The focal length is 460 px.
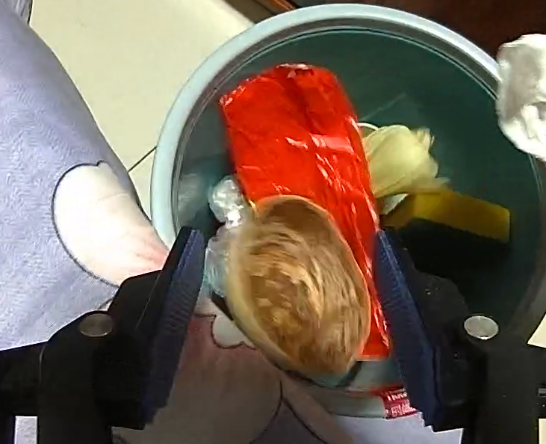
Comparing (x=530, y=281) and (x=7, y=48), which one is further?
(x=530, y=281)

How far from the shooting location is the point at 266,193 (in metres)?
0.291

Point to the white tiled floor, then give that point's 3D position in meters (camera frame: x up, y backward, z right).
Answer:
(104, 0), at (0.408, -0.758, -0.329)

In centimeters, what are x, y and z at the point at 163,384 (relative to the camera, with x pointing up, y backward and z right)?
(-3.1, -8.2, -2.0)

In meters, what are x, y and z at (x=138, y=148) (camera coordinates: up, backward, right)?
(0.109, -0.684, -0.209)

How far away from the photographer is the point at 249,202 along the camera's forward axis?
0.301 metres

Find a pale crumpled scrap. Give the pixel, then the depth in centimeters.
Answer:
[402,157], 26.6 centimeters

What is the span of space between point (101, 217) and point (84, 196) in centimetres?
1.1

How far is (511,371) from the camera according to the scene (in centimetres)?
6.8

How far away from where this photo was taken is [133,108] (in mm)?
701

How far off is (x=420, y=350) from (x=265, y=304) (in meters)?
0.170

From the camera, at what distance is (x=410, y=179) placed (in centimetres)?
26.6

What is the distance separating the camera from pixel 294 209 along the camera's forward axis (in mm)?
251

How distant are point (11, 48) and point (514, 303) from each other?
29.7 cm

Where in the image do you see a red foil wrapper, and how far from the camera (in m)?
(298, 142), 0.276 m

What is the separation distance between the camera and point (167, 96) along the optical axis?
709 millimetres

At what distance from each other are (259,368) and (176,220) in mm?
92

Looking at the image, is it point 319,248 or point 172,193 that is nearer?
point 172,193

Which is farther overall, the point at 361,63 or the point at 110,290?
the point at 361,63

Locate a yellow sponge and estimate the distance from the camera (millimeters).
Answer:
(462, 217), 266 millimeters

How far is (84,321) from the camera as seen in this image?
0.268 ft
